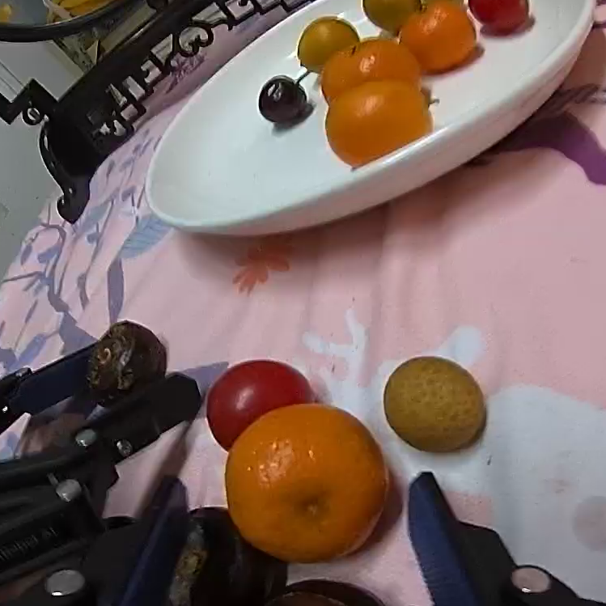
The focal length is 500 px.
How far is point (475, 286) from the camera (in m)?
0.145
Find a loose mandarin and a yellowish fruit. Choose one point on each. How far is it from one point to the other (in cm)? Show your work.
Loose mandarin: pixel (306, 482), depth ≈ 10.7 cm
Yellowish fruit: pixel (435, 404), depth ≈ 11.4 cm
Offset across the image ≈ 3.5 cm
Depth offset = 11.4 - 10.7 = 0.7 cm
Distance = sqrt(offset across the image^2 + depth offset^2) = sqrt(3.5^2 + 0.7^2) = 3.6 cm
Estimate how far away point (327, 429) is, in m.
0.112
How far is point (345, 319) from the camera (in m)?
0.167
